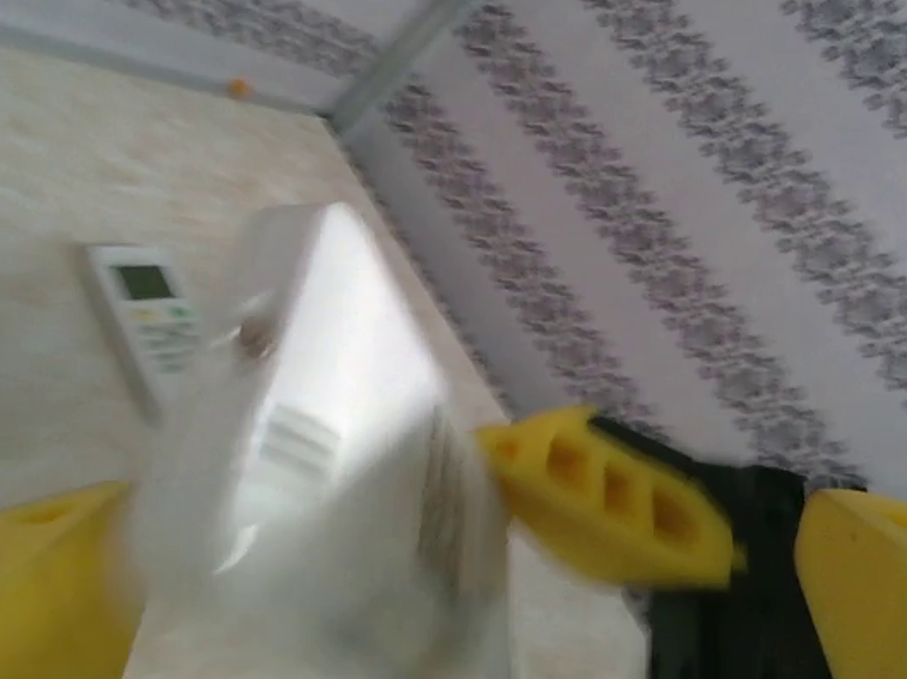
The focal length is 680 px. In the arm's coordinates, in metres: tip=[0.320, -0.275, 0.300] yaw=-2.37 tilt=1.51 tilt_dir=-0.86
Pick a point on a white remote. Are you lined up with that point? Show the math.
White remote: at (132, 281)
Where the gripper would land if it went straight down: (417, 561)
Offset right in the image ≈ -0.057 m
Offset up in the image ≈ 0.298 m
Image right, in the arm's axes = (cos(yaw), sin(yaw)) = (cos(-2.37), sin(-2.37)) = (-0.717, -0.697)
Image up, in the arm's axes = (-sin(yaw), cos(yaw)) = (0.697, -0.717)
Move = offset right × image right + offset up × image up = -0.057 × (-0.717, -0.697) + 0.298 × (0.697, -0.717) = (0.249, -0.174) m
Target = tip + move = (0.320, -0.275) + (0.249, -0.174) = (0.569, -0.449) m
Distance to move = √(0.249² + (-0.174)²) = 0.304 m
Lined up (within 0.02 m)? 0.304 ≥ 0.02, so no
